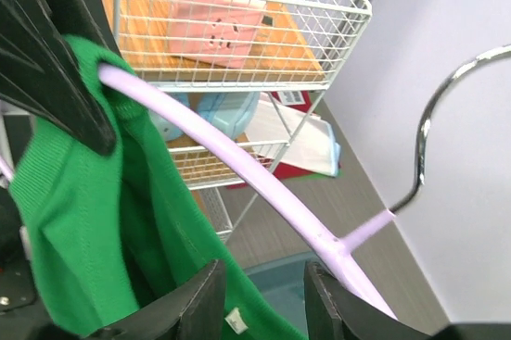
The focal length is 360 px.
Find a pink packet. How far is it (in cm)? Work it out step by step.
Pixel: (214, 20)
Edge pixels: (168, 34), (256, 34)
Size in pixels = 256 - 168 = 88 px
Physical size ≈ 6.3 cm
Depth = focal length · physical size / size in pixels = 360 · 6.3 / 88 = 25.8 cm
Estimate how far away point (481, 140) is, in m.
0.67
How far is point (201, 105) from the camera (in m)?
0.38
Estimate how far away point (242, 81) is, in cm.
30.4
